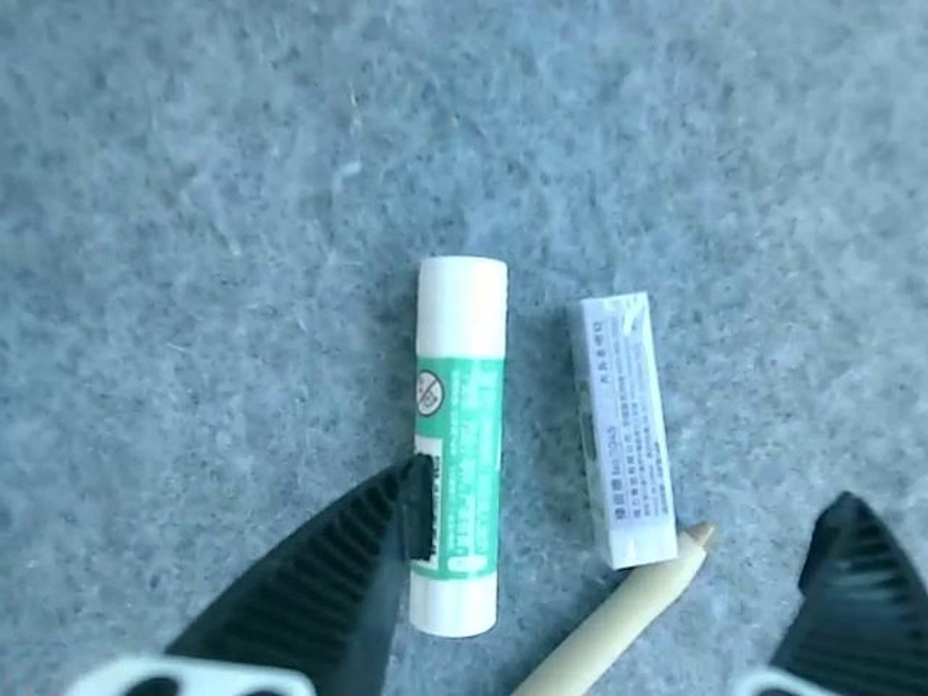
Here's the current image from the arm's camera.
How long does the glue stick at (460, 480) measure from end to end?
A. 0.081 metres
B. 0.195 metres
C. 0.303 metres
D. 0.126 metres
A. 0.081 metres
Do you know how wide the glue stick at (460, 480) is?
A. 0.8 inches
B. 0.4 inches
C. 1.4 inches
A. 0.8 inches
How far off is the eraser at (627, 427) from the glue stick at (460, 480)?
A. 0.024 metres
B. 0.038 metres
B. 0.038 metres
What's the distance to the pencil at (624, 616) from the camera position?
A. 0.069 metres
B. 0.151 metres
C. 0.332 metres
B. 0.151 metres
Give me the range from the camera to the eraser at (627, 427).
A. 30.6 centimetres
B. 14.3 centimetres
B. 14.3 centimetres
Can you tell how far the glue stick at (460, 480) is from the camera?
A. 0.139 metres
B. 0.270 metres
A. 0.139 metres
